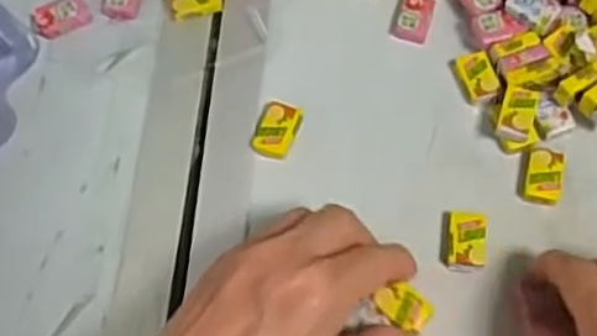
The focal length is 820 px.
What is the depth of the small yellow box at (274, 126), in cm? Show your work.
Endpoints: (286, 104), (265, 157)
Physical size ~ 2.8 cm
Size in pixels = sqrt((286 - 265)**2 + (157 - 104)**2) = 57 px
Depth = focal length * physical size / size in pixels = 820 * 2.8 / 57 = 40.3 cm
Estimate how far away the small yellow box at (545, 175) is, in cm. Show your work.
Endpoints: (541, 146), (541, 204)
Physical size ~ 2.8 cm
Size in pixels = 204 - 146 = 58 px
Depth = focal length * physical size / size in pixels = 820 * 2.8 / 58 = 39.6 cm
